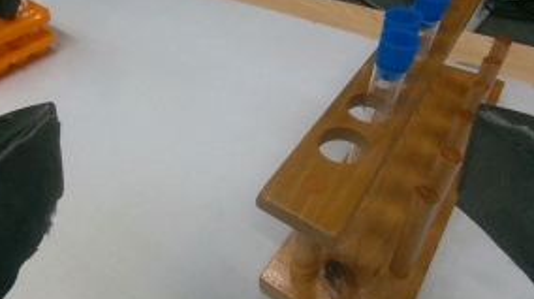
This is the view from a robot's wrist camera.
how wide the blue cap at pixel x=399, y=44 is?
about 1.3cm
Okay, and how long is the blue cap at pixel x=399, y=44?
about 2.2cm
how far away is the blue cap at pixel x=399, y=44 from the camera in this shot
about 18.0cm
